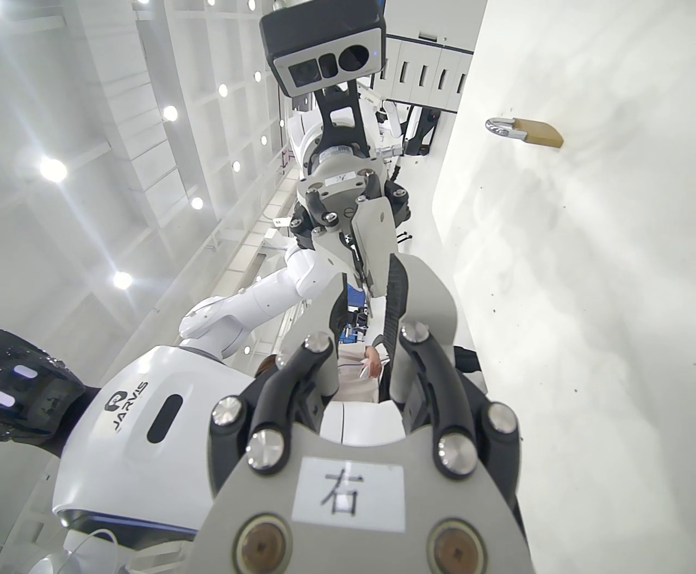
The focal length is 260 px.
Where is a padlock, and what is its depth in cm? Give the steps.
Location: (524, 132)
Edges: (484, 124), (561, 137)
Apparent size = sqrt((561 - 484)**2 + (137 - 124)**2) = 78 px
True size ~ 6.7 cm
Distance = focal length * true size / apparent size = 260 * 6.7 / 78 = 22.3 cm
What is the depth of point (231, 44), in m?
3.867
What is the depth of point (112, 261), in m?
2.989
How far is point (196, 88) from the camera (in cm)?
344.9
